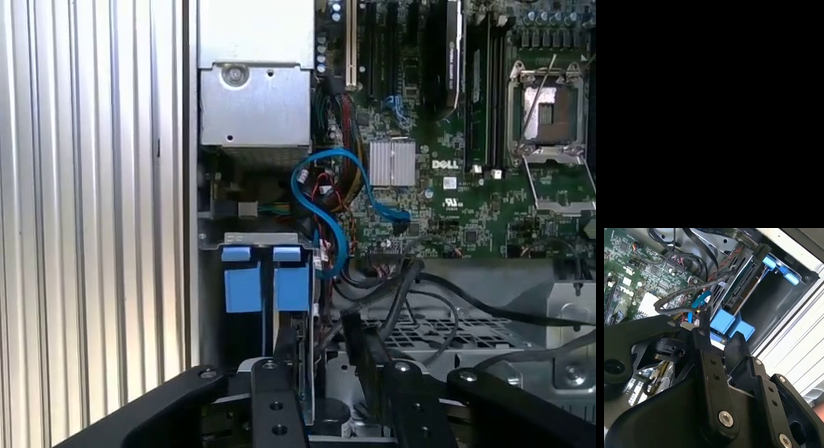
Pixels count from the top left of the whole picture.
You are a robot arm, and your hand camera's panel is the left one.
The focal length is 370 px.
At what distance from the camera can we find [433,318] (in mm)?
373

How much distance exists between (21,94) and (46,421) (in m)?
0.335

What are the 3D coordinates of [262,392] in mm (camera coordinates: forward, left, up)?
(99, 9, -44)

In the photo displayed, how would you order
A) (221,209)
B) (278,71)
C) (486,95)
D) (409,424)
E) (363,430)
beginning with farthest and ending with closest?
(486,95), (363,430), (221,209), (278,71), (409,424)

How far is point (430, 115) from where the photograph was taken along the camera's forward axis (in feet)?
1.169

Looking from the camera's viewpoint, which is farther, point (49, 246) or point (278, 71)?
point (49, 246)

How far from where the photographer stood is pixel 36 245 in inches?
14.61

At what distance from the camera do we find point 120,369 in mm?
379

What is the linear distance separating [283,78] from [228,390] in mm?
168

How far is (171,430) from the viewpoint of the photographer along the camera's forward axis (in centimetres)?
9.5

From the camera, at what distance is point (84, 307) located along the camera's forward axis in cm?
37.5

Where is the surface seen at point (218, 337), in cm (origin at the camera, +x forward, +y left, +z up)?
(28.4, 6.1, -8.4)

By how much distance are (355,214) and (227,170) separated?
15.0cm

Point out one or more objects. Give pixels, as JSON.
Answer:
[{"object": "blue cable", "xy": [321, 214]}]

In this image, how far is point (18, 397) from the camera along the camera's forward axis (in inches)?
14.74

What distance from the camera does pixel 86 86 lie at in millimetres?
366

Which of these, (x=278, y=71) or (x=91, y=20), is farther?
(x=91, y=20)

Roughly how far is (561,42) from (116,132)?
0.450 metres
